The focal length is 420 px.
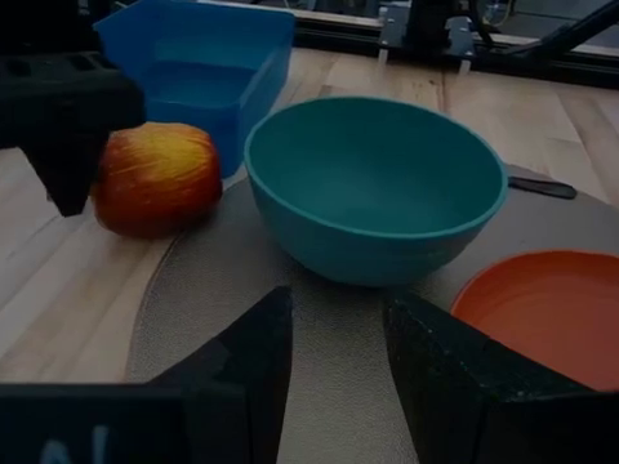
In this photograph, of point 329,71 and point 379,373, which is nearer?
point 379,373

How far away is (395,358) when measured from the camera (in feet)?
0.316

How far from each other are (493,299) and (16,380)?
0.250m

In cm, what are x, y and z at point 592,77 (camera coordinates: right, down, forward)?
(36.2, -19.7, 53.1)

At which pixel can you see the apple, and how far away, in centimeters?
(156, 174), 24.4 centimeters

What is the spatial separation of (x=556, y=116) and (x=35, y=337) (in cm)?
52.2

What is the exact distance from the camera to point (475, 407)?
6.1cm

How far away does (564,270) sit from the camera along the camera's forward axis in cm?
24.8

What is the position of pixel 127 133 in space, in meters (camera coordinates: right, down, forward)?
(-0.109, -0.059, 0.248)

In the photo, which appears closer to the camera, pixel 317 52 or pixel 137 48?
pixel 137 48

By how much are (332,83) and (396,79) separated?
8.3 centimetres

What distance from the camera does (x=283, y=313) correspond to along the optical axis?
3.47 inches

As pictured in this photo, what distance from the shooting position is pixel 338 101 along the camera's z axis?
291mm

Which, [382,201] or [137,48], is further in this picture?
[137,48]

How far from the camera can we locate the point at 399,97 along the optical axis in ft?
1.568

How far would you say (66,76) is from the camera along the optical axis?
0.147 meters

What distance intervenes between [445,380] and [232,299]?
187mm

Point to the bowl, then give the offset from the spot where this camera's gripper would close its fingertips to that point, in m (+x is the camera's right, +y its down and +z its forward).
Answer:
[375,187], offset (0.039, -0.052, 0.195)

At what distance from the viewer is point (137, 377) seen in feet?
0.672
